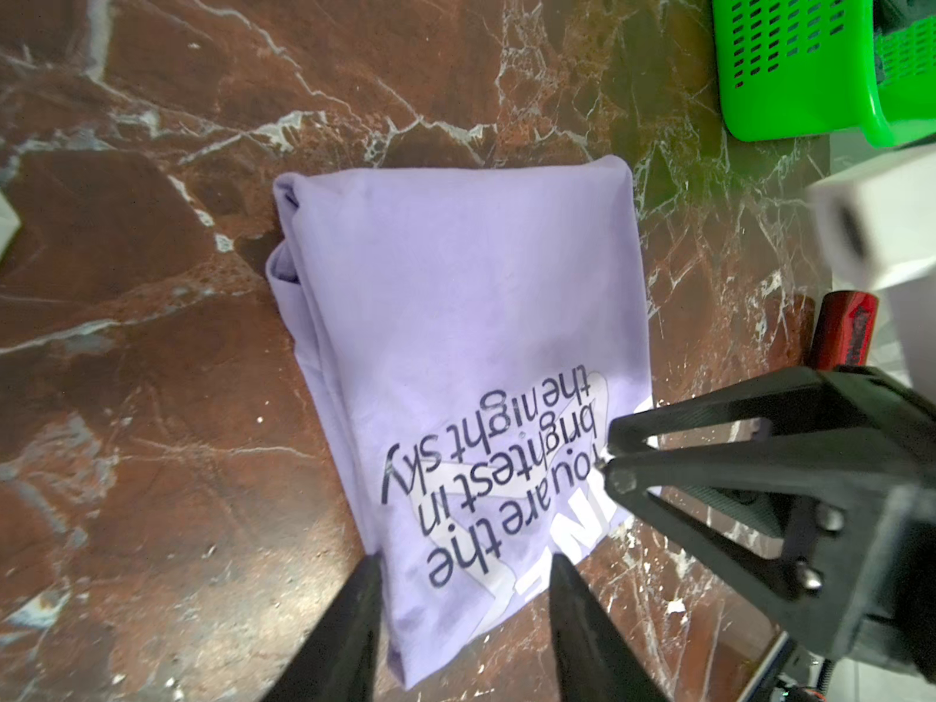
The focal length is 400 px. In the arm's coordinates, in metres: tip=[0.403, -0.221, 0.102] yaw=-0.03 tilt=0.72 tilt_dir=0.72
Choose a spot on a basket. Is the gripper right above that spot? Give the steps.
Basket: pixel (798, 50)
Spot straight below the gripper: (372, 502)
Offset right in the image ≈ 0.287 m
Offset up in the image ≈ 0.244 m
Image right, in the arm's axes = (cos(yaw), sin(yaw)) = (cos(-0.03), sin(-0.03)) = (1.000, -0.030)
Image up, in the arm's axes = (-sin(yaw), cos(yaw)) = (0.030, 1.000)
Move = offset right × image right + offset up × image up = 0.287 × (1.000, -0.030) + 0.244 × (0.030, 1.000) = (0.294, 0.235) m
Target = tip + move = (0.403, -0.221) + (0.294, 0.235) = (0.697, 0.014) m
Distance to move = √(0.294² + 0.235²) = 0.376 m
Lined up (within 0.02 m)? 0.376 ≥ 0.02, so no
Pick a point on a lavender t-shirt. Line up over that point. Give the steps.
Lavender t-shirt: pixel (457, 285)
Spot straight below the gripper: (372, 502)
Offset right in the image ≈ 0.041 m
Offset up in the image ≈ 0.077 m
Image right, in the arm's axes = (cos(yaw), sin(yaw)) = (cos(-0.03), sin(-0.03)) = (1.000, -0.030)
Image up, in the arm's axes = (-sin(yaw), cos(yaw)) = (0.030, 1.000)
Move = offset right × image right + offset up × image up = 0.041 × (1.000, -0.030) + 0.077 × (0.030, 1.000) = (0.043, 0.076) m
Target = tip + move = (0.403, -0.221) + (0.043, 0.076) = (0.446, -0.145) m
Distance to move = √(0.043² + 0.076²) = 0.087 m
Already lined up (within 0.02 m)? 0.087 ≥ 0.02, so no
